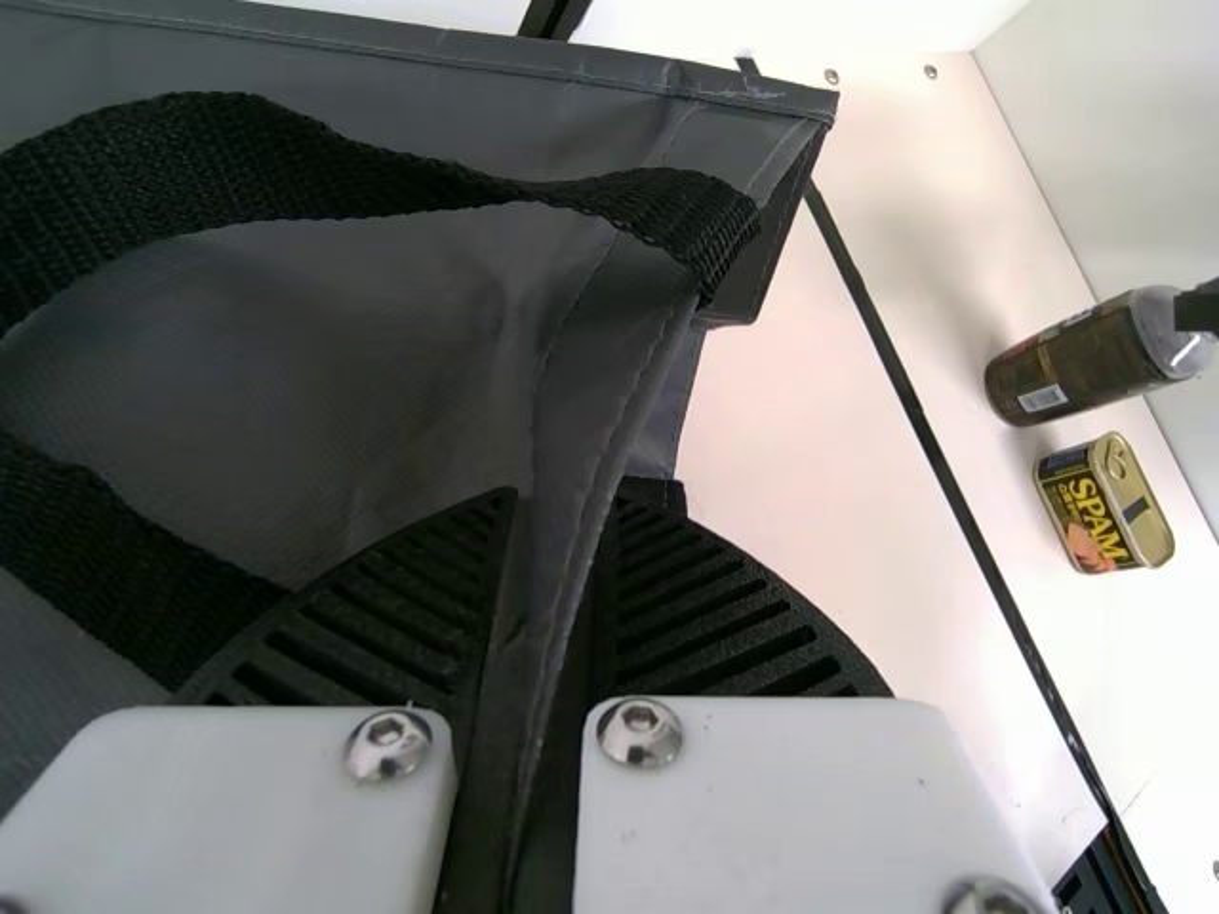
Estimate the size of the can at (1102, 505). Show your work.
Actual span ≈ 9.3 cm
Opposite edges: (1076, 447), (1130, 567)
Span in pixels = √((1130 - 1076)² + (567 - 447)²) = 132 px
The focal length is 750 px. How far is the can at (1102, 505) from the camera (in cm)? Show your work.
Distance = focal length · actual span / span in pixels = 750 · 9.3 / 132 = 52.8 cm
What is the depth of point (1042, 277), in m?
0.660
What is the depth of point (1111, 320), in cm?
49.6
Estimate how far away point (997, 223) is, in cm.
65.1
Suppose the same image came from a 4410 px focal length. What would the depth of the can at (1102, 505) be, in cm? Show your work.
Distance = focal length · actual span / span in pixels = 4410 · 9.3 / 132 = 310.7 cm
